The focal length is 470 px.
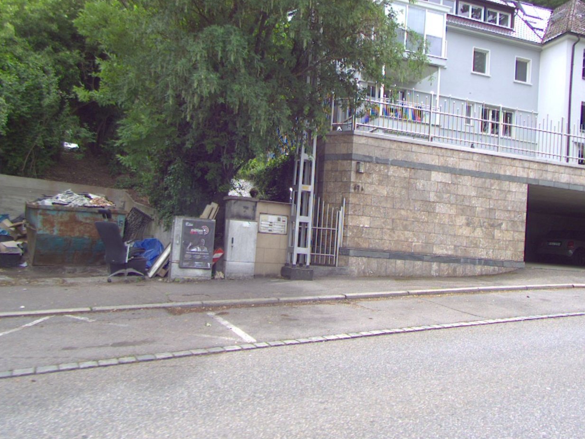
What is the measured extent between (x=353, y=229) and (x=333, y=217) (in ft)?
2.08

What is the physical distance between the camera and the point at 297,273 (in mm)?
9819

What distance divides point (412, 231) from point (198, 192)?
5.38 meters

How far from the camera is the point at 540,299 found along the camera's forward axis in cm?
902

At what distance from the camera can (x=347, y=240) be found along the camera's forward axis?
1127 cm

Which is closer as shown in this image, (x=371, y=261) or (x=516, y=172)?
(x=371, y=261)

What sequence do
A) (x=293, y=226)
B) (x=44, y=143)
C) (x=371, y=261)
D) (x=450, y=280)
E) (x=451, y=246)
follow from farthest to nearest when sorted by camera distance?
(x=44, y=143) → (x=451, y=246) → (x=371, y=261) → (x=450, y=280) → (x=293, y=226)

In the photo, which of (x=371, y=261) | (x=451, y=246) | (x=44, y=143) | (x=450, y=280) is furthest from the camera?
(x=44, y=143)

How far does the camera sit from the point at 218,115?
989 centimetres

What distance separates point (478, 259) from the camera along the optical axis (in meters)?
12.3

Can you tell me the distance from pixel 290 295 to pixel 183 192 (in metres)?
4.09

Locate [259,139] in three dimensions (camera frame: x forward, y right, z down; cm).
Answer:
(871, -61, -143)

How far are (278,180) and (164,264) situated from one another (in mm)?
6100

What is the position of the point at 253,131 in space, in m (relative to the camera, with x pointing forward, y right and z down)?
(8.18, -0.69, -1.46)

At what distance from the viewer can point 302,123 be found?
30.6 ft

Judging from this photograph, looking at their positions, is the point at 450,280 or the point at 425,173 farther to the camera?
the point at 425,173

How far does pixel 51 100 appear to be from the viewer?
13552mm

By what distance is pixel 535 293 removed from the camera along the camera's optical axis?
9679mm

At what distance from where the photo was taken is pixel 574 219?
23.4m

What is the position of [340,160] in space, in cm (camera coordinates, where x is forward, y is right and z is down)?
(1137, 116, -136)

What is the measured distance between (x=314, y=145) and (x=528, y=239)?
15.2 metres

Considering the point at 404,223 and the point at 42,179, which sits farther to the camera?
the point at 42,179

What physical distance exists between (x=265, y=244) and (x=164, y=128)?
10.1 feet
